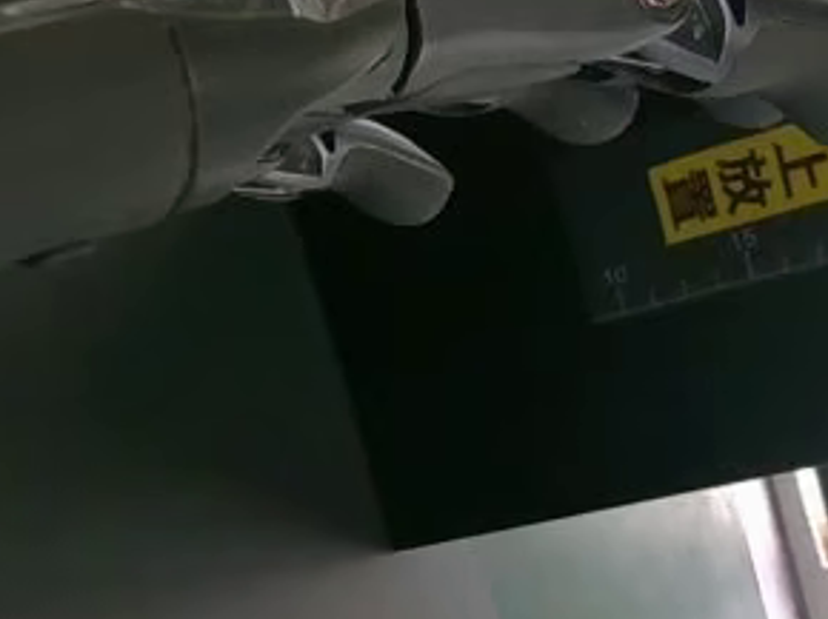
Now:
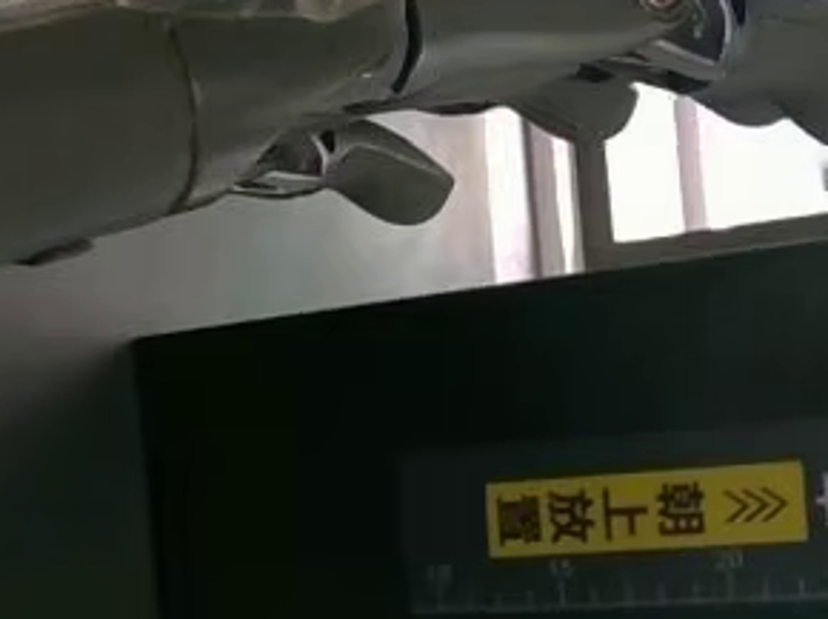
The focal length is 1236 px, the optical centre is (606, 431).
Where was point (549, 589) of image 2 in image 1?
[734, 264]
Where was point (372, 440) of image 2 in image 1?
[522, 150]
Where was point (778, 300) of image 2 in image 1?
out of view
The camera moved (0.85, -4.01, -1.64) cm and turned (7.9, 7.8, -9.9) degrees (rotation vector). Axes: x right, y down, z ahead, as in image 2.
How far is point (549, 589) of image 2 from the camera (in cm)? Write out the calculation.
In image 1: (734, 264)
Lens distortion: small
Without the rotation = (734, 264) rotated by (-7.9, -7.8, 9.9) degrees = (577, 445)
Shift in y = 445 - 589 = -144 px
Pixels from centre = 445 - 431 = 14 px
Depth = (focal length * move down - pixels from centre * move ahead) / shift = (1236 * (-4.01) - 14 * (-1.64)) / (-144) = (-4956.36 - (-22.96)) / (-144) = -4933.4 / (-144) = 34.3 cm
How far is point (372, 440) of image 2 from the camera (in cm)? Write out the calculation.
In image 1: (522, 150)
Lens distortion: small
Without the rotation = (522, 150) rotated by (-7.9, -7.8, 9.9) degrees = (390, 297)
Shift in y = 297 - 440 = -143 px
Pixels from centre = 297 - 431 = -134 px
Depth = (focal length * move down - pixels from centre * move ahead) / shift = (1236 * (-4.01) - (-134) * (-1.64)) / (-143) = (-4956.36 - 219.76) / (-143) = -5176.12 / (-143) = 36.2 cm
